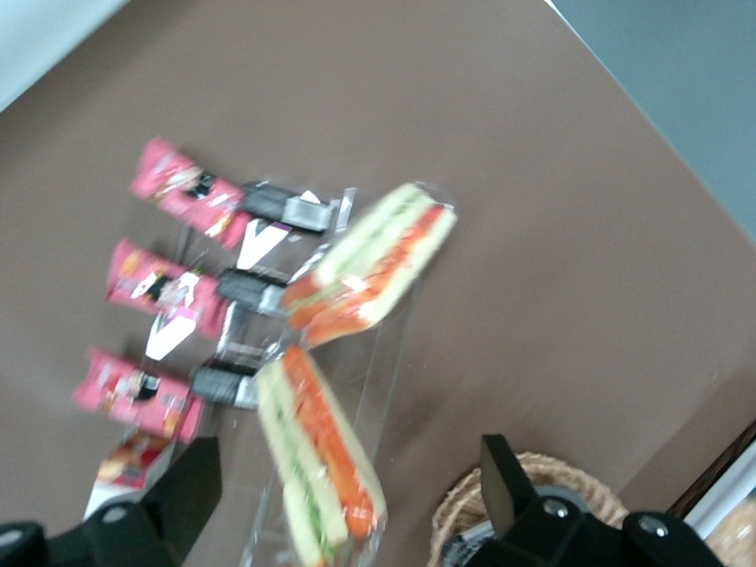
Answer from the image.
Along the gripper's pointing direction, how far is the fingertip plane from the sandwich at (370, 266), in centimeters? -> Along the tool axis, the sandwich at (370, 266) sits beyond the tool tip by 12.8 cm.
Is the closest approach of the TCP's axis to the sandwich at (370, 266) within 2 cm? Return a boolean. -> False
